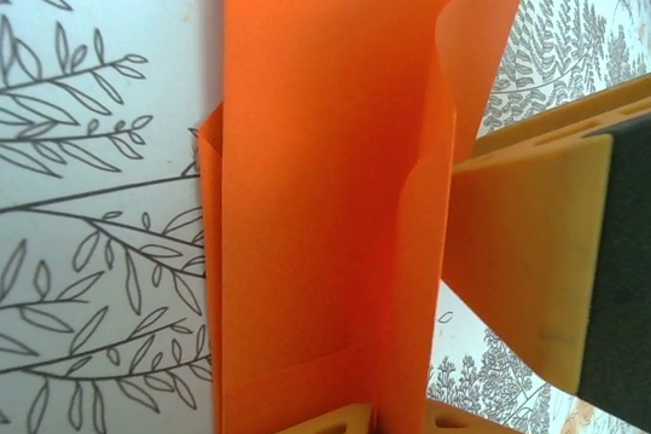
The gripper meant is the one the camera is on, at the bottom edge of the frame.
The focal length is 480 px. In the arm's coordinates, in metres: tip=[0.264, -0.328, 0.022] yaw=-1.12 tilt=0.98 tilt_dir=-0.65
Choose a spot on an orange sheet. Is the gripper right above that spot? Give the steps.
Orange sheet: at (364, 59)
Going straight down, the gripper lands at: (383, 421)
Offset right in the image ≈ 0.000 m
Offset up in the image ≈ 0.070 m
Image right, in the arm's axes = (cos(yaw), sin(yaw)) = (cos(-1.12), sin(-1.12)) = (0.436, -0.900)
Image up, in the arm's axes = (-sin(yaw), cos(yaw)) = (0.900, 0.436)
Move = offset right × image right + offset up × image up = 0.000 × (0.436, -0.900) + 0.070 × (0.900, 0.436) = (0.063, 0.031) m
New position = tip + move = (0.264, -0.328) + (0.063, 0.031) = (0.327, -0.297) m
Length of the move = √(0.063² + 0.031²) = 0.070 m
Lined up (within 0.02 m)? 0.070 ≥ 0.02, so no
